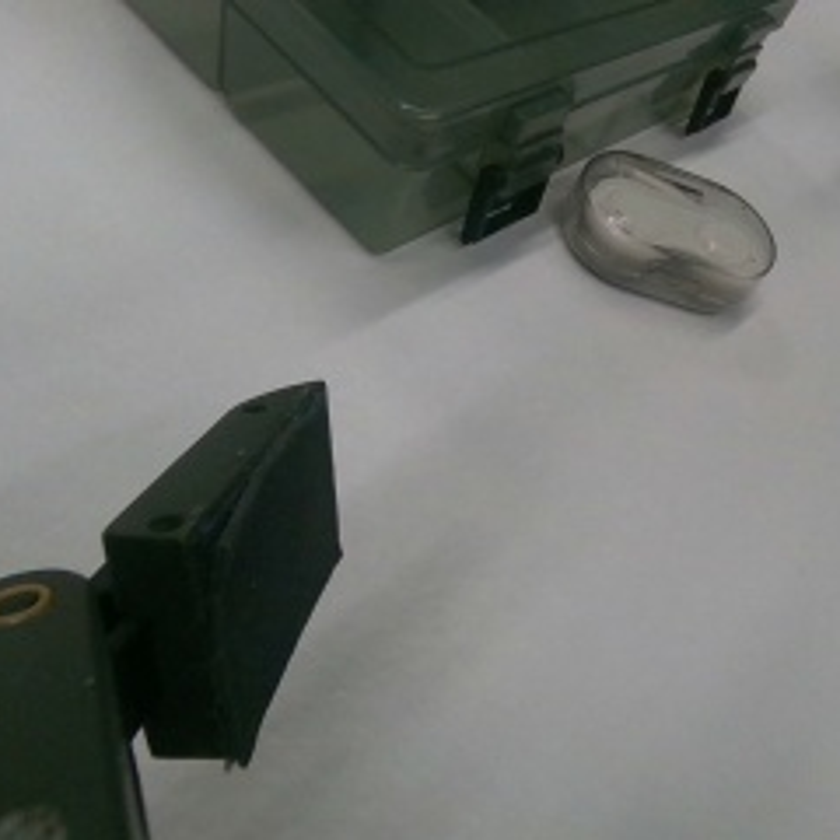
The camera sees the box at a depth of 6.5 inches.
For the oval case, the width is 2.5 inches.
